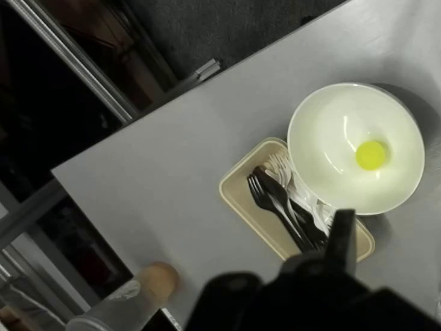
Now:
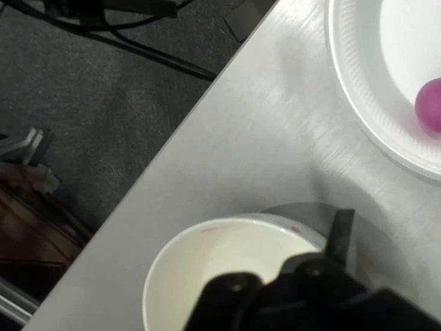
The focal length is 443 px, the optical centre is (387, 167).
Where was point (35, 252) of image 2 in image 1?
[90, 28]
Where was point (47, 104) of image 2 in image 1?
out of view
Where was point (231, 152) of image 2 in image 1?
[364, 38]
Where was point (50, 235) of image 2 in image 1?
[106, 16]
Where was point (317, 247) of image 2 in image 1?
[413, 121]
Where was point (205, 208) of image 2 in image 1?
[332, 68]
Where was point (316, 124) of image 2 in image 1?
[428, 41]
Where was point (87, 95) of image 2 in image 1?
out of view
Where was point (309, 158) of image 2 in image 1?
[415, 61]
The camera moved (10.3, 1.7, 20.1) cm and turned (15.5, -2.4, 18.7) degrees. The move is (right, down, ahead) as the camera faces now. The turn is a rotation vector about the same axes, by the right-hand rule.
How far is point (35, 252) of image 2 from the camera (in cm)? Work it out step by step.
In image 1: (90, 28)
Lens distortion: small
Without the rotation = (90, 28) rotated by (-15.5, 2.4, -18.7) degrees = (112, 246)
Shift in x = 112 − 35 = 77 px
Pixels from centre = 112 − 387 = -275 px
Depth = (focal length × move right − pixels from centre × move ahead) / shift = (443 × 10.3 − (-275) × 20.1) / 77 = (4562.9 − (-5527.5)) / 77 = 10090.4 / 77 = 131.0 cm
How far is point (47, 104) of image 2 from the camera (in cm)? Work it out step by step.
In image 1: out of view, so can't triangulate
Depth ≈ 130.0 cm
